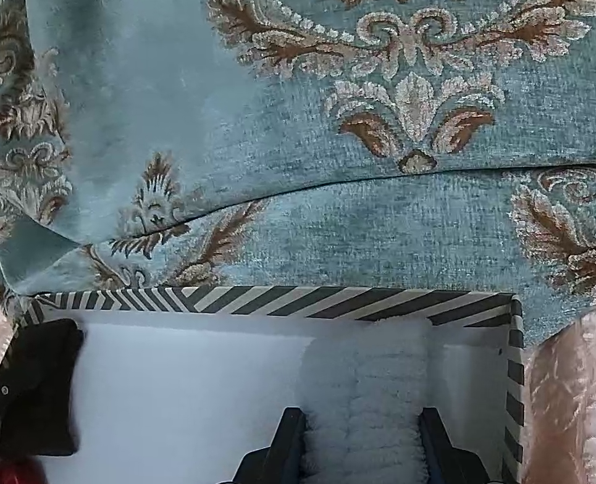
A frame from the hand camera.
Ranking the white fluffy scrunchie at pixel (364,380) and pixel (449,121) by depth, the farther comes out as pixel (449,121).
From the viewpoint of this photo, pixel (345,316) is 15 centimeters away.
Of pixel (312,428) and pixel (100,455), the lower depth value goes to pixel (312,428).
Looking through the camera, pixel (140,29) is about 20 centimeters away.
